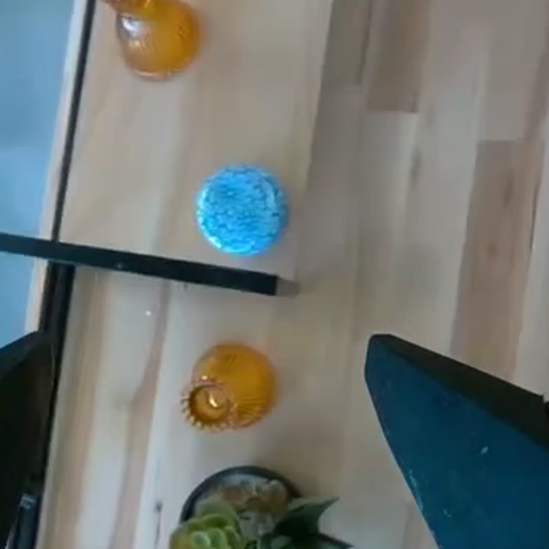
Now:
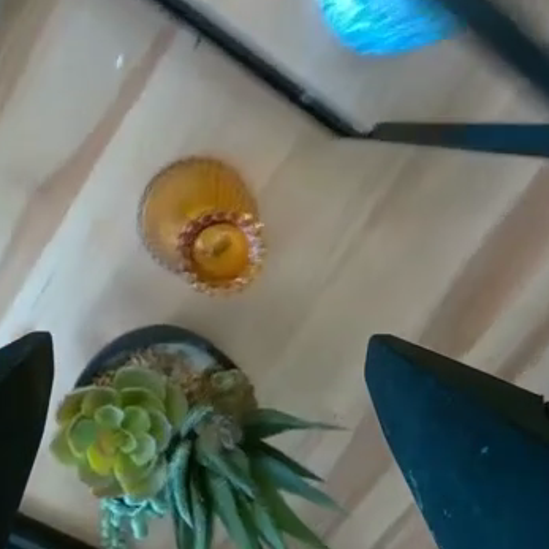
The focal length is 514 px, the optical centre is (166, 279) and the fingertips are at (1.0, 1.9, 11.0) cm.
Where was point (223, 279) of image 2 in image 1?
[227, 418]
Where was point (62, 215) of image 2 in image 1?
[150, 418]
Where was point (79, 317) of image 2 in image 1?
[185, 482]
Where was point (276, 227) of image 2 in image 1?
[287, 367]
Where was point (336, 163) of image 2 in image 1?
[308, 309]
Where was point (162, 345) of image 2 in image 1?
[228, 480]
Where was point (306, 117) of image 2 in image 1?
[269, 296]
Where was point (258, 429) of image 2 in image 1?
[304, 521]
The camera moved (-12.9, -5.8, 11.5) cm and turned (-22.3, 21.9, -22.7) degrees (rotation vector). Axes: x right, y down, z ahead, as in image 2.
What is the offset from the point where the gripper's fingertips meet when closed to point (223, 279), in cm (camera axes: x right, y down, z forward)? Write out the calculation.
In image 1: (227, 418)
Lens distortion: small
Corrected for the turn = (227, 418) rotated by (22.3, -21.9, 22.7) degrees = (11, 191)
Disparity in x = 11 - 223 = -212 px
Pixels from centre = 11 - 166 = -155 px
Depth = (focal length · move right - pixels from centre · move ahead) / disparity = (514 · (-12.9) - (-155) · 11.5) / (-212) = (-6630.6 - (-1782.5)) / (-212) = -4848.1 / (-212) = 22.9 cm
Right of the camera = (x - centre x) · depth / focal length = (223 - 166) · 22.9 / 514 = 2.5 cm
Down from the camera = (y - centre y) · depth / focal length = (279 - 279) · 22.9 / 514 = 0.0 cm
Offset = (right, down, depth) - fingertips = (2.5, 0.0, 22.9) - (1.0, 1.9, 11.0) = (1.5, -1.9, 11.9) cm
Would the fingertips close on that exact spot? no
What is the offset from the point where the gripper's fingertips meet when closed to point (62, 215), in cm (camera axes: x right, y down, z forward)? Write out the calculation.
In image 1: (150, 418)
Lens distortion: small
Corrected for the turn = (150, 418) rotated by (22.3, -21.9, 22.7) degrees = (-71, 161)
Disparity in x = -71 - 62 = -133 px
Pixels from centre = -71 - 166 = -237 px
Depth = (focal length · move right - pixels from centre · move ahead) / disparity = (514 · (-12.9) - (-237) · 11.5) / (-133) = (-6630.6 - (-2725.5)) / (-133) = -3905.1 / (-133) = 29.4 cm
Right of the camera = (x - centre x) · depth / focal length = (62 - 166) · 29.4 / 514 = -5.9 cm
Down from the camera = (y - centre y) · depth / focal length = (215 - 279) · 29.4 / 514 = -3.7 cm
Offset = (right, down, depth) - fingertips = (-5.9, -3.7, 29.4) - (1.0, 1.9, 11.0) = (-6.9, -5.6, 18.4) cm
Would the fingertips close on that exact spot? no
